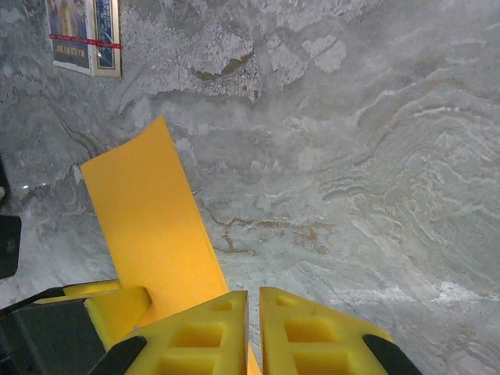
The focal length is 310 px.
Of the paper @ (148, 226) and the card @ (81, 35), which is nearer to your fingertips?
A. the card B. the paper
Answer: B.
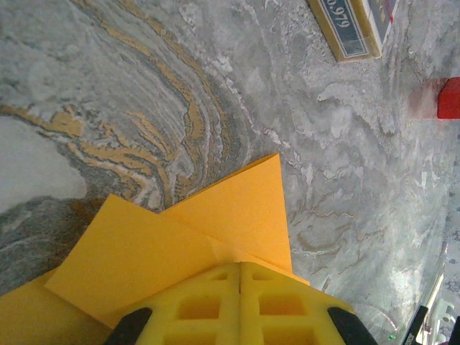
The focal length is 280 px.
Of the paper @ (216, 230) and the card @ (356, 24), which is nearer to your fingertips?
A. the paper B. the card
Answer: A.
